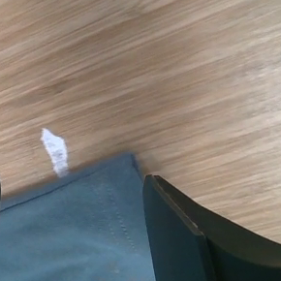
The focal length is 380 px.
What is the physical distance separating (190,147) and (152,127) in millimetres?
19

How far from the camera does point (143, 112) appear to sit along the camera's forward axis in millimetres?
170

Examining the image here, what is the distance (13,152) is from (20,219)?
3.7cm

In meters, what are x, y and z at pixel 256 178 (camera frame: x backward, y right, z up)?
(-0.175, 0.049, -0.017)

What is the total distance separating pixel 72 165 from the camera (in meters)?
0.181

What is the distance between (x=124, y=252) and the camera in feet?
0.626

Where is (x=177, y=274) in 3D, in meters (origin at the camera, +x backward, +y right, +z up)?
(-0.102, 0.009, -0.035)

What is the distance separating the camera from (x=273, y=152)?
171 mm

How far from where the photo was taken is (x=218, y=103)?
166 mm

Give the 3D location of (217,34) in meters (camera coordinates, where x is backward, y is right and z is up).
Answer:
(-0.158, 0.030, 0.042)

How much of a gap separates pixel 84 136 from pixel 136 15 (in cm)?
5.8

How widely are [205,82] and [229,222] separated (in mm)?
79

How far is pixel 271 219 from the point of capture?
7.11 inches

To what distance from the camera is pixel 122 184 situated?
179 mm

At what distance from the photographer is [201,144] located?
0.566ft

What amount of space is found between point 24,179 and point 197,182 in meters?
0.084

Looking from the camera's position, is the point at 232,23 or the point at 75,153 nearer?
the point at 232,23

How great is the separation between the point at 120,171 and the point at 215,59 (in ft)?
0.209

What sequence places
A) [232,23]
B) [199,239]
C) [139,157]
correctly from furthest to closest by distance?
[139,157] → [232,23] → [199,239]

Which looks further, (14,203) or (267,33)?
(14,203)

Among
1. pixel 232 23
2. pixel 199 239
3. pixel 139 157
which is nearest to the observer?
pixel 199 239

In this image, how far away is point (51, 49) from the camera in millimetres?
165

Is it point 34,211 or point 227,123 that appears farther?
point 34,211
